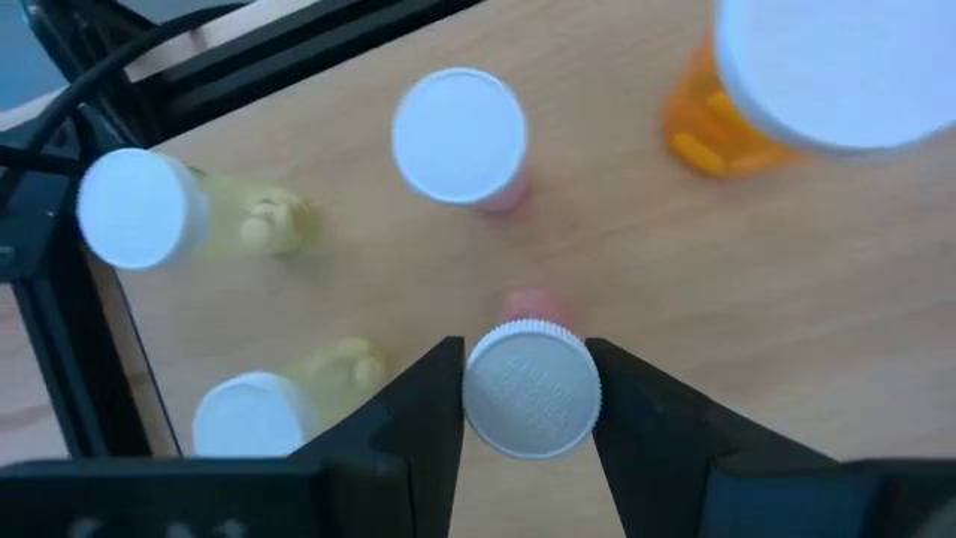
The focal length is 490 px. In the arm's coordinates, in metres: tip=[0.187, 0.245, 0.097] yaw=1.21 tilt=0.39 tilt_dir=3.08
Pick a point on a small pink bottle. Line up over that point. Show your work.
Small pink bottle: pixel (531, 387)
Where the gripper would land: (527, 358)
Error right in the image ≈ 0.001 m
Error up in the image ≈ -0.004 m
Image right, in the arm's axes = (cos(yaw), sin(yaw)) = (cos(1.21), sin(1.21)) = (0.353, 0.936)
Image up, in the arm's axes = (-sin(yaw), cos(yaw)) = (-0.936, 0.353)
Move = error right · image right + error up · image up = 0.001 · (0.353, 0.936) + (-0.004) · (-0.936, 0.353) = (0.004, 0.000) m
Target = tip + move = (0.187, 0.245) + (0.004, 0.000) = (0.191, 0.245) m
Distance to move = √(0.004² + 0.000²) = 0.004 m
Lined up before the move (within 0.02 m)? 0.004 < 0.02, so yes
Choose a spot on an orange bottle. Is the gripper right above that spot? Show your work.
Orange bottle: pixel (814, 81)
Where the gripper would land: (527, 358)
Error right in the image ≈ 0.050 m
Error up in the image ≈ 0.050 m
Image right, in the arm's axes = (cos(yaw), sin(yaw)) = (cos(1.21), sin(1.21)) = (0.353, 0.936)
Image up, in the arm's axes = (-sin(yaw), cos(yaw)) = (-0.936, 0.353)
Move = error right · image right + error up · image up = 0.050 · (0.353, 0.936) + 0.050 · (-0.936, 0.353) = (-0.029, 0.064) m
Target = tip + move = (0.187, 0.245) + (-0.029, 0.064) = (0.158, 0.309) m
Distance to move = √((-0.029)² + 0.064²) = 0.070 m
Lined up (within 0.02 m)? 0.070 ≥ 0.02, so no
